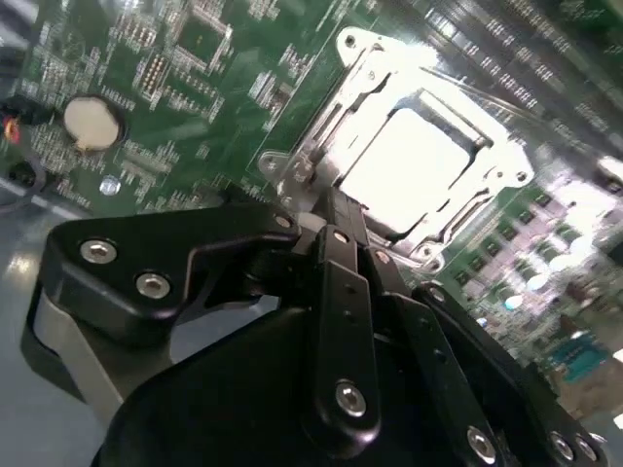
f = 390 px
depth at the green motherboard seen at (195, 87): 5.9 in
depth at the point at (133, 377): 2.6 in
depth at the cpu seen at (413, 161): 6.2 in
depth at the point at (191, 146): 6.3 in
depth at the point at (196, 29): 5.5 in
